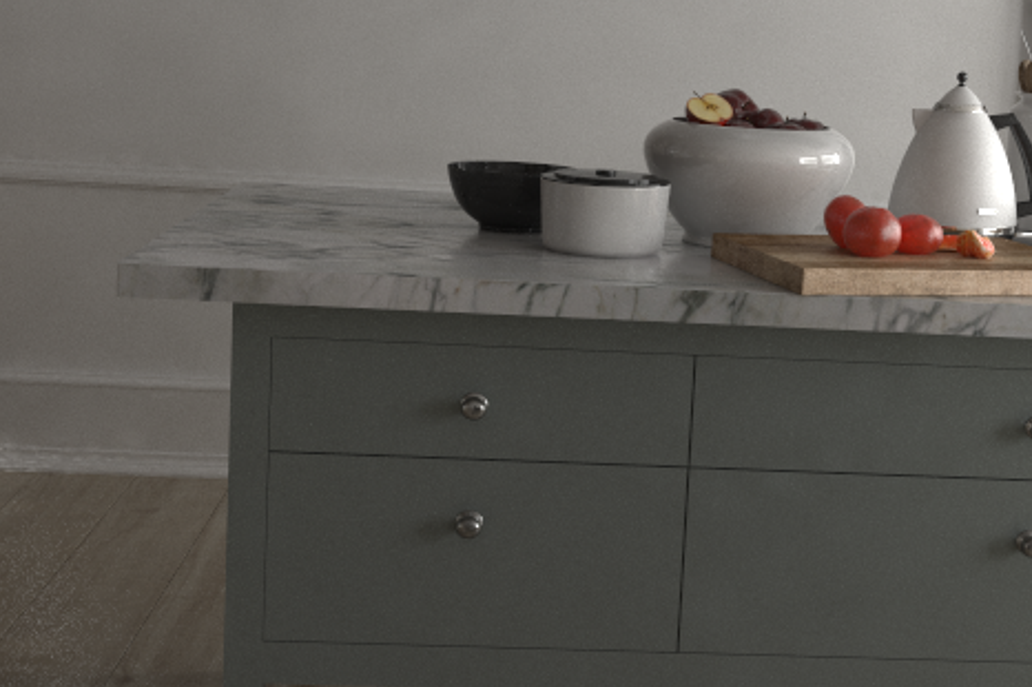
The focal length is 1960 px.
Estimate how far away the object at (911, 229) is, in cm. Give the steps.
Edge pixels: (823, 213), (991, 254)
Real size ≈ 20.4 cm
Apparent size = √((991 − 823)² + (254 − 213)²) = 173 px
Depth = focal length × real size ÷ apparent size = 1960 × 20.4 ÷ 173 = 231.1 cm
